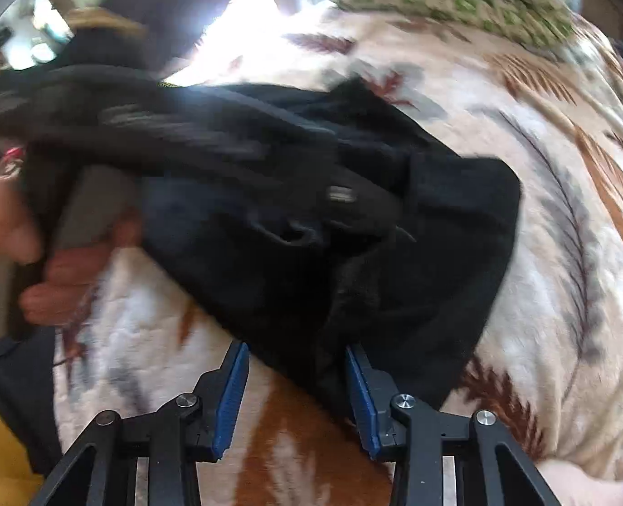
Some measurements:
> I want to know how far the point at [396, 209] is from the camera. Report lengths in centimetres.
Roughly 11.3 centimetres.
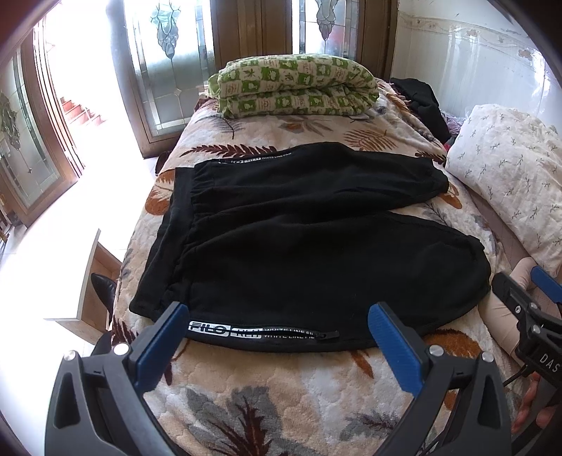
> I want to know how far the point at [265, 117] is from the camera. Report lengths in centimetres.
Roughly 50.5 centimetres.
